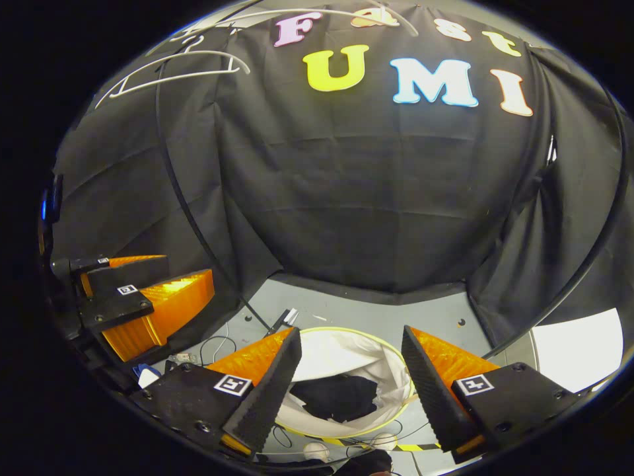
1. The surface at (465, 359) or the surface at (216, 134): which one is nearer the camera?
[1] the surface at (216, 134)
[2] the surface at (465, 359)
[2]
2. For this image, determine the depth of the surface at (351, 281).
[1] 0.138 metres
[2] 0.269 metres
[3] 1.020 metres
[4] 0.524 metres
[3]
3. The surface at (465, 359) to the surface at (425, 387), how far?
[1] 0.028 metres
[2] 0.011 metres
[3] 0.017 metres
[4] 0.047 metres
[1]
